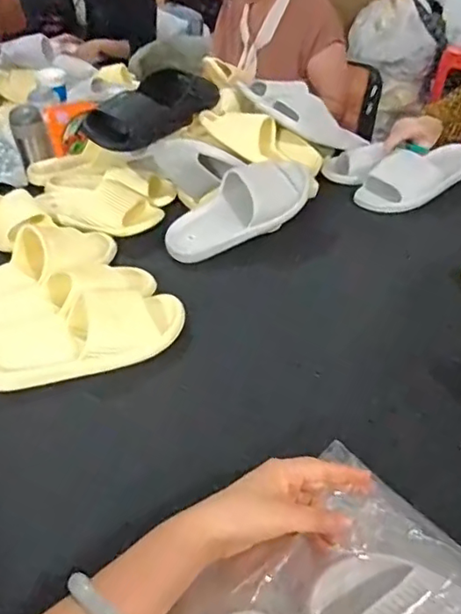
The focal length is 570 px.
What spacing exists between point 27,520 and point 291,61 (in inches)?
58.08

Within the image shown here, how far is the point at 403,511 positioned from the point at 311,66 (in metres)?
1.468

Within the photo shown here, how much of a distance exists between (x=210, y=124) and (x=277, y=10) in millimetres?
889

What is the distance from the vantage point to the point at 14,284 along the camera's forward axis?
80.4cm

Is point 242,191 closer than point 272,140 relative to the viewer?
Yes

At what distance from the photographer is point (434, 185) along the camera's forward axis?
3.258 feet

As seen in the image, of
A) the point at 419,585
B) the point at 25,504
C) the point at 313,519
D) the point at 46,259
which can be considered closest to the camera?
the point at 419,585

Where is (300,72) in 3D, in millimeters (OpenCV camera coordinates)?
(204, -681, 1665)

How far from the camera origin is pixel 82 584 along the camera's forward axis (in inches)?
15.68

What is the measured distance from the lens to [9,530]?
2.086 ft

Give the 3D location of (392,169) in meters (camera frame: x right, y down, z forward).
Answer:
(0.281, -0.239, 0.988)

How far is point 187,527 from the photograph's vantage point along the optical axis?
421 millimetres

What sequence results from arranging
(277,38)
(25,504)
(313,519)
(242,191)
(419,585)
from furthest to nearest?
(277,38) > (242,191) > (25,504) > (313,519) > (419,585)

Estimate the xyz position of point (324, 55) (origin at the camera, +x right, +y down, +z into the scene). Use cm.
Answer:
(27.3, -72.9, 166.4)

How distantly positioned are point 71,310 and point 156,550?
0.382 meters

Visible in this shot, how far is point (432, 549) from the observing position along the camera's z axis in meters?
0.435

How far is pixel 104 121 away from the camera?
3.425 ft

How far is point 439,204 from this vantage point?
3.260 ft

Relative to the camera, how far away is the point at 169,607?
41.2cm

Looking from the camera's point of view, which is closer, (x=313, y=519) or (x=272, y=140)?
(x=313, y=519)

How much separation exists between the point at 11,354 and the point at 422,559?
50.7 cm

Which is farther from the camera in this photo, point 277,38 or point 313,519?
point 277,38

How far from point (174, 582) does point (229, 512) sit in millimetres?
64
